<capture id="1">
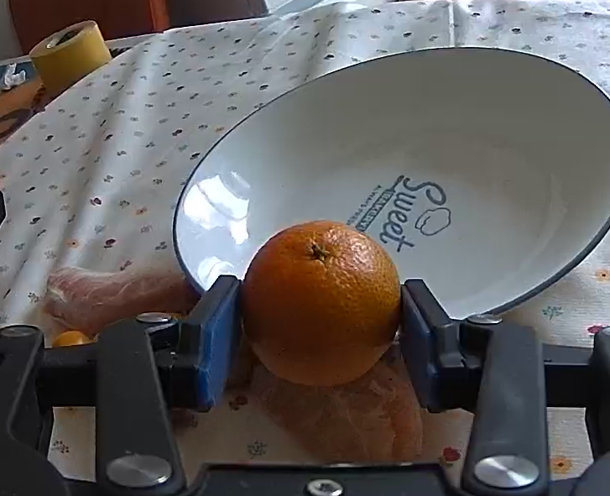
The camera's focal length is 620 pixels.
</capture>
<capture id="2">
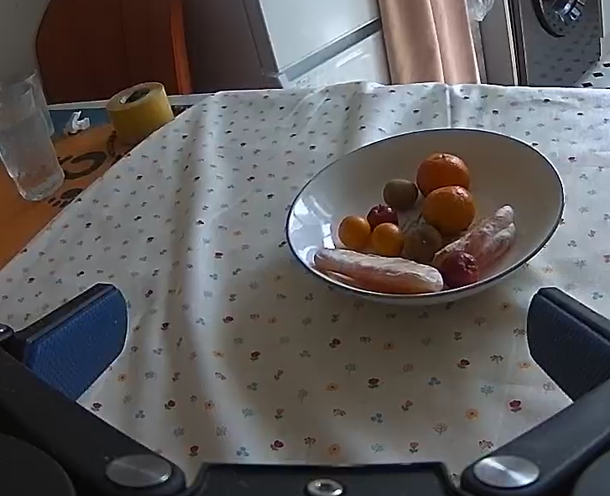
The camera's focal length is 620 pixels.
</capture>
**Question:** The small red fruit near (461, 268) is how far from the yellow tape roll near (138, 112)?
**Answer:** 499 millimeters.

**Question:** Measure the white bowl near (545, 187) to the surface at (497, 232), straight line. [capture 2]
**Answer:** 54 millimeters.

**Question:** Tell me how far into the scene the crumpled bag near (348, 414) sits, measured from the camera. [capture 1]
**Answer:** 209 millimeters.

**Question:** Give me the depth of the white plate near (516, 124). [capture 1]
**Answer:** 297 millimeters.

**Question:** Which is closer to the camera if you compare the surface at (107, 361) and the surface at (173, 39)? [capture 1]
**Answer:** The surface at (107, 361).

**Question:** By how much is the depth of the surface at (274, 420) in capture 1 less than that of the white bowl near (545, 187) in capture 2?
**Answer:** 207 millimeters.

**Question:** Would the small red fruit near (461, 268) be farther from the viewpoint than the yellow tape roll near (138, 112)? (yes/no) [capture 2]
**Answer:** No.

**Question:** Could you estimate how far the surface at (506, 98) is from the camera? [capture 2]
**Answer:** 624 millimeters.

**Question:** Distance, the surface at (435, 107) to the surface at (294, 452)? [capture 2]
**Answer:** 421 millimeters.

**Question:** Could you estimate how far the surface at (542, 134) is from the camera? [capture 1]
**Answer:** 283 millimeters.

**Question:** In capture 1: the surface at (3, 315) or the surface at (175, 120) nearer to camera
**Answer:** The surface at (3, 315).

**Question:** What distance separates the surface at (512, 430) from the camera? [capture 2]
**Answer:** 329 millimeters.

